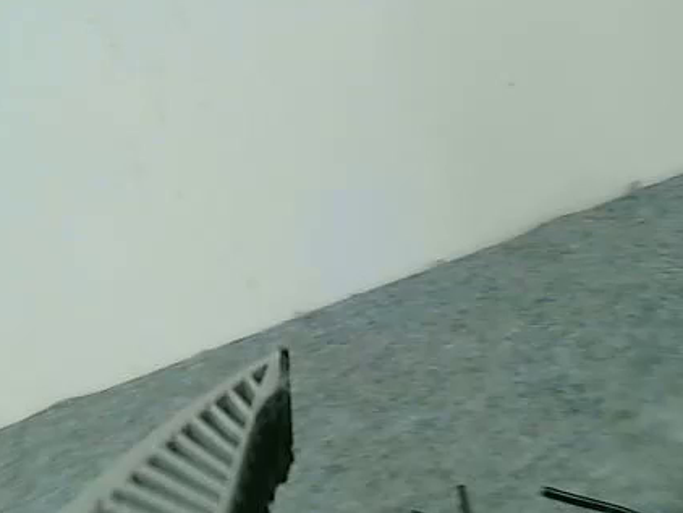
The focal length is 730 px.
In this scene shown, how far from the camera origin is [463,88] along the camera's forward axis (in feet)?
1.804

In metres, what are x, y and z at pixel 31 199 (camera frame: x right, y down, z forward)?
(-0.202, -0.037, 0.485)

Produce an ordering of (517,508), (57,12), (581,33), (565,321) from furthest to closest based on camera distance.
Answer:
(581,33) > (565,321) > (57,12) > (517,508)

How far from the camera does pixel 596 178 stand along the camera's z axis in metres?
0.619

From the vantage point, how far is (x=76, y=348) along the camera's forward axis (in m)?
0.531

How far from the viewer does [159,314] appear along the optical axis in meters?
0.541

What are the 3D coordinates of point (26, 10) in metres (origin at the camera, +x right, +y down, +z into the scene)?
(-0.189, -0.148, 0.445)

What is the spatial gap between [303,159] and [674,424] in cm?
29.8

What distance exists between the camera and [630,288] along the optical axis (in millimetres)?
509

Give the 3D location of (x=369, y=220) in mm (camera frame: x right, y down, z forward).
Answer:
(22, -28, 567)

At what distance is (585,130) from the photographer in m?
0.597

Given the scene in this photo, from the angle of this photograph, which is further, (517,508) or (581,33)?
(581,33)

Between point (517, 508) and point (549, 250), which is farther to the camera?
point (549, 250)

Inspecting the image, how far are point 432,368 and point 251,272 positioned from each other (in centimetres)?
15.8

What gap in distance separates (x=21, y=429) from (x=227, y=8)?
0.324 metres

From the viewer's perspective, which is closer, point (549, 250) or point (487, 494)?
point (487, 494)

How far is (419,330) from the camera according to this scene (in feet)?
1.712

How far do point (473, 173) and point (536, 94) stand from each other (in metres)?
0.079

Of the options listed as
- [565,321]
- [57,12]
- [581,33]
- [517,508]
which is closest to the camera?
[517,508]

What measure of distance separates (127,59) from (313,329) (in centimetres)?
23.1

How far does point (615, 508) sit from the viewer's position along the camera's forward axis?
0.354 metres

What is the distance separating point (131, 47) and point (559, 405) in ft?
1.130

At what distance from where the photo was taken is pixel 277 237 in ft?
1.798
